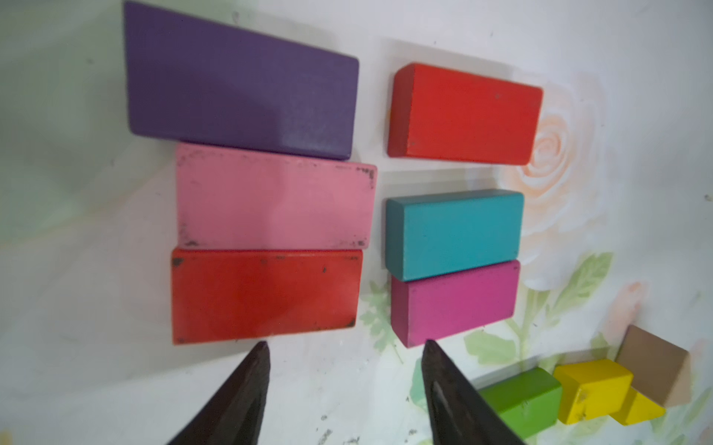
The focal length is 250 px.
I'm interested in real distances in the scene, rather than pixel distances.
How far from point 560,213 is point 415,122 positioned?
0.11m

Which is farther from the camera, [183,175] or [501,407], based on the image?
[501,407]

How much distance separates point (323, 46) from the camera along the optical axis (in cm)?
8.6

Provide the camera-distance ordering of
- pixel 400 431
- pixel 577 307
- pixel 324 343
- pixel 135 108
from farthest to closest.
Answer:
pixel 577 307, pixel 400 431, pixel 324 343, pixel 135 108

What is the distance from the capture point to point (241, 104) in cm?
7.2

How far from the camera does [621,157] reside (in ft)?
0.48

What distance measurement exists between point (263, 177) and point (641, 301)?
0.912 feet

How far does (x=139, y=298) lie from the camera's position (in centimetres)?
8.5

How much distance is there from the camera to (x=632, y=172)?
0.498 ft

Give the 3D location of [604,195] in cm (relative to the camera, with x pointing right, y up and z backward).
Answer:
(15.3, 1.1, -14.8)

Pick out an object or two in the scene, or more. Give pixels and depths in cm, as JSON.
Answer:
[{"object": "counter", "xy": [70, 293], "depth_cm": 7.9}, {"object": "teal block", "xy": [453, 232], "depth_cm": 10.2}, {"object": "stray red block", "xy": [462, 113], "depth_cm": 9.3}]

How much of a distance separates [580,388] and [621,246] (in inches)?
3.52

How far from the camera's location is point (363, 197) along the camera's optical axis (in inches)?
3.45

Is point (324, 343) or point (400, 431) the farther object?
point (400, 431)

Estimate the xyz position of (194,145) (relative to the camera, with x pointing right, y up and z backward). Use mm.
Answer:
(-43, 18, -70)

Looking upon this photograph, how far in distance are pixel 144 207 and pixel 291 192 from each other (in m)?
0.05

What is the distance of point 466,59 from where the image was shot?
10.3cm

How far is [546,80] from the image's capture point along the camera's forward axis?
0.387 feet
